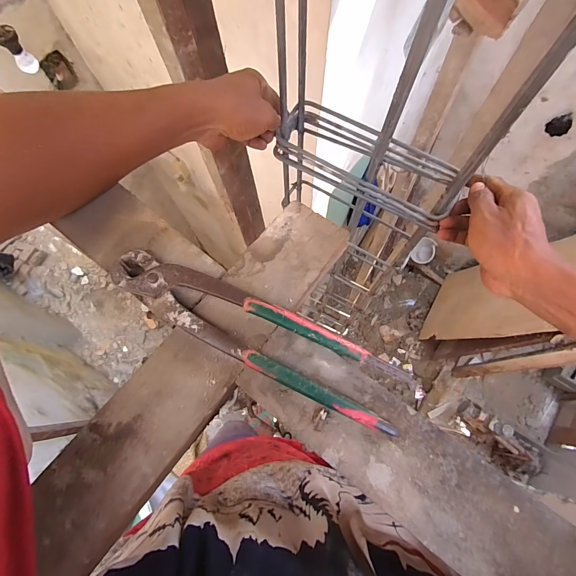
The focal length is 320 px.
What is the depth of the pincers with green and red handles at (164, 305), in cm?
21.5
